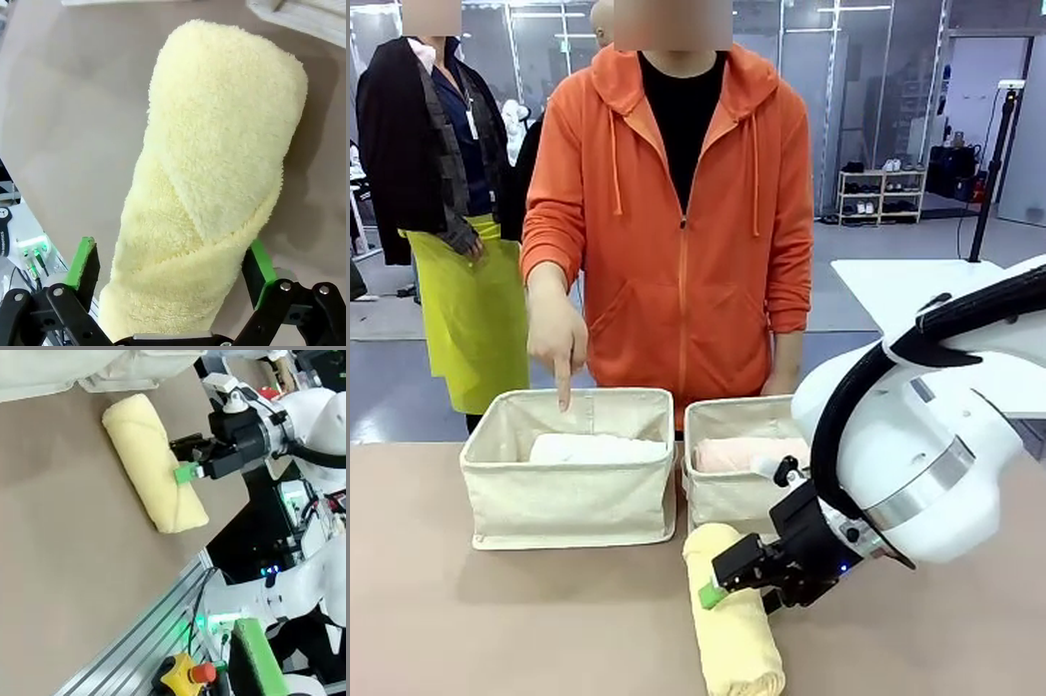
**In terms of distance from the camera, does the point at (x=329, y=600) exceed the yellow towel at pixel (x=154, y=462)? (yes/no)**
yes

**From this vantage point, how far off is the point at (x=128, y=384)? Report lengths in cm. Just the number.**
76.0

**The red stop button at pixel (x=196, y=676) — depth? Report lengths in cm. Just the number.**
84.0

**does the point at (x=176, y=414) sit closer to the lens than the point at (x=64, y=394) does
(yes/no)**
no

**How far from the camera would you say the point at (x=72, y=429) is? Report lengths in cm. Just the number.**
61.6

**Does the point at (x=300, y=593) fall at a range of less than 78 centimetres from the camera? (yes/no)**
no

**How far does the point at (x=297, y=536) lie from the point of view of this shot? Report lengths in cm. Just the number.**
207.3

